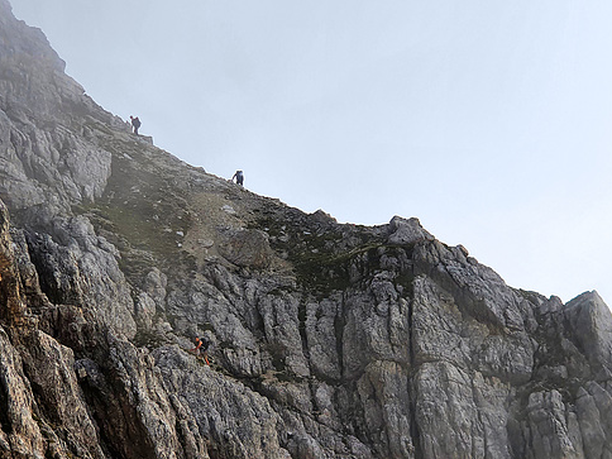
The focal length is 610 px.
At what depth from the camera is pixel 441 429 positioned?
175 ft

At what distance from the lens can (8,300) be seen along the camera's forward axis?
34779mm

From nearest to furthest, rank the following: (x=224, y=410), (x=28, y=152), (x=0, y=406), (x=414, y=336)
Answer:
(x=0, y=406) < (x=224, y=410) < (x=414, y=336) < (x=28, y=152)

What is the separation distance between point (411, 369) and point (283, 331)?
13495mm

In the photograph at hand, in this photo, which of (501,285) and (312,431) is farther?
(501,285)

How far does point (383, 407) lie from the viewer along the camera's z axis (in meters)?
55.7

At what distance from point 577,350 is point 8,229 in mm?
50934

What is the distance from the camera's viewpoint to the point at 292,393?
183 feet

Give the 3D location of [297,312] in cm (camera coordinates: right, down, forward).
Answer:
(-90, 905, 6581)

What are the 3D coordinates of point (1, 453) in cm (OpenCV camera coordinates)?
(-1284, 945, 2541)

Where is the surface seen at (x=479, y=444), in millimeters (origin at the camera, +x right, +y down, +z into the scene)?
(15089, 18668, 52978)

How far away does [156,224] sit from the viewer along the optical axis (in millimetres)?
77750

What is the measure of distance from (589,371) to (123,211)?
188 ft

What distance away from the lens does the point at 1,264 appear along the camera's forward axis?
116 feet

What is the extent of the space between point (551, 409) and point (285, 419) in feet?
77.4

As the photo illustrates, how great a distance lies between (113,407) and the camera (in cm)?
3572

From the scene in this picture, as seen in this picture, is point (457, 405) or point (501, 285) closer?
point (457, 405)

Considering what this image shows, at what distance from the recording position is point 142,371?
39.0 metres

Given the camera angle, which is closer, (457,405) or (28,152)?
(457,405)

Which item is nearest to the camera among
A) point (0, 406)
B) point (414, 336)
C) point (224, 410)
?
point (0, 406)

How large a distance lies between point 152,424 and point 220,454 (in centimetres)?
1259

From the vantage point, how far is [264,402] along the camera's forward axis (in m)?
52.8

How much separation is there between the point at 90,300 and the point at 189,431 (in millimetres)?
15359
